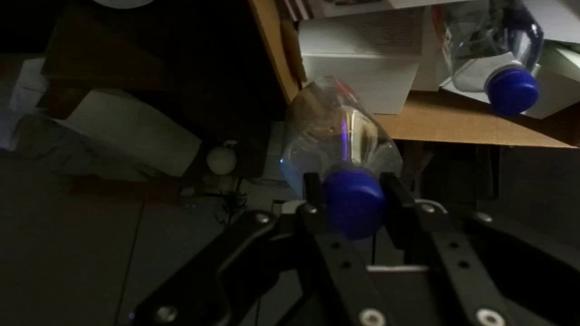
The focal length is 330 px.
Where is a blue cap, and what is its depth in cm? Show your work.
Pixel: (353, 193)
Opposite edges: (350, 170), (360, 238)
Size in the image = √((360 − 350)² + (238 − 170)²) = 69 px
Real size ≈ 3.2 cm
Depth = focal length × real size ÷ size in the image = 330 × 3.2 ÷ 69 = 15.3 cm
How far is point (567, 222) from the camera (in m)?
1.400
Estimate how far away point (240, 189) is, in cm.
331.1
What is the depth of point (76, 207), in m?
3.625
